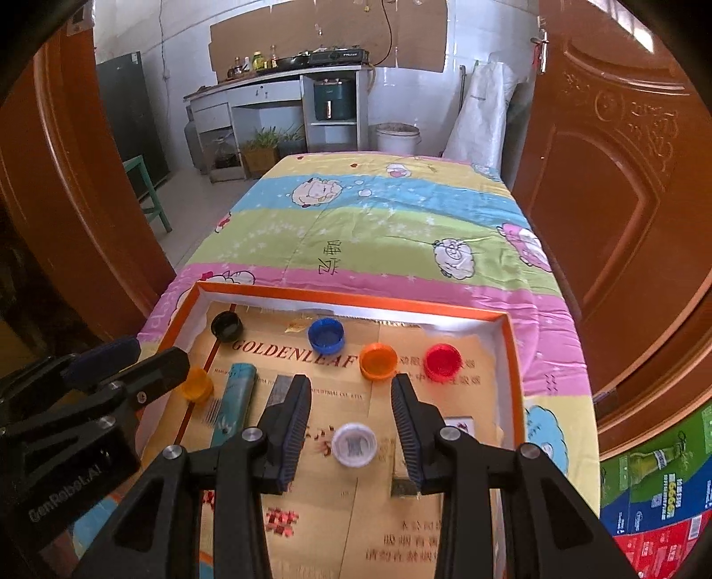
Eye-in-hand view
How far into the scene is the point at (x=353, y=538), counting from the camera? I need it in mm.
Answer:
130 mm
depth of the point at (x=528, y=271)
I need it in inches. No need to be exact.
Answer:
11 in
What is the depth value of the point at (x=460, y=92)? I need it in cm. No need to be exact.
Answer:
131 cm
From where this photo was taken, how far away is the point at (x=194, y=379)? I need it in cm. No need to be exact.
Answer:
20 cm
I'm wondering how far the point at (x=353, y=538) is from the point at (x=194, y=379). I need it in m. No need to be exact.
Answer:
0.17 m
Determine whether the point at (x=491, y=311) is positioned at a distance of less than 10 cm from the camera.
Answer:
No
